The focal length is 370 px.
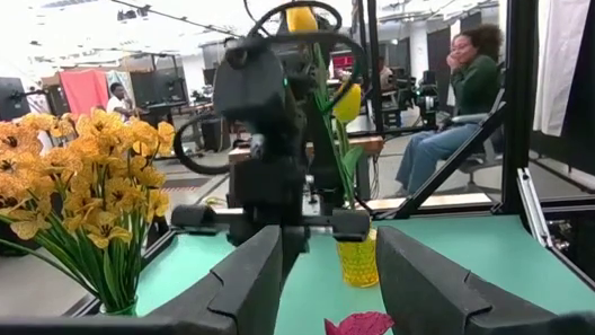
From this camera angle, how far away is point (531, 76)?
2.159 feet

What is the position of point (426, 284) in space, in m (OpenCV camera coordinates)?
(0.026, 0.023, 0.072)

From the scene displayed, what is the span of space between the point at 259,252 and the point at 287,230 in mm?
239

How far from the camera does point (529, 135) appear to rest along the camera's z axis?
68.6cm

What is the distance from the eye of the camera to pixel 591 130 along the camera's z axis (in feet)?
9.740

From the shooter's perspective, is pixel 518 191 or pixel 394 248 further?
pixel 518 191

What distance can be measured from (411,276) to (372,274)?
1.681 ft

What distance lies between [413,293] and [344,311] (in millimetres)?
471

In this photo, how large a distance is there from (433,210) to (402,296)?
2.541 feet

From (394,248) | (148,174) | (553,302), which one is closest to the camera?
(394,248)

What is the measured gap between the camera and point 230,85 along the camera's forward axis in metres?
0.298

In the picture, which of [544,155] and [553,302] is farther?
[544,155]

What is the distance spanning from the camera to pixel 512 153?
2.278 feet

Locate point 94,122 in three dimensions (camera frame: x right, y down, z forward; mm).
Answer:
(-168, -37, 303)

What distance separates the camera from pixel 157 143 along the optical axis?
1.147 feet

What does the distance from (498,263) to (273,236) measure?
60.6 centimetres

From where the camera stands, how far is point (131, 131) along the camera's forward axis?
31.5cm

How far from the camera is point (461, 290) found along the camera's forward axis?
0.066 metres

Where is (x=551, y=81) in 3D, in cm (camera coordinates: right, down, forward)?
(223.3, -75.3, 319.5)

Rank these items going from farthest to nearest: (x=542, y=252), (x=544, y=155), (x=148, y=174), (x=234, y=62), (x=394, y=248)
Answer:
1. (x=544, y=155)
2. (x=542, y=252)
3. (x=148, y=174)
4. (x=234, y=62)
5. (x=394, y=248)

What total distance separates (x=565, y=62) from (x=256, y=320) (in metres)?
3.862

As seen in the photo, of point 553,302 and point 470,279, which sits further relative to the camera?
point 553,302

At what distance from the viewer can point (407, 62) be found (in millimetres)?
4750
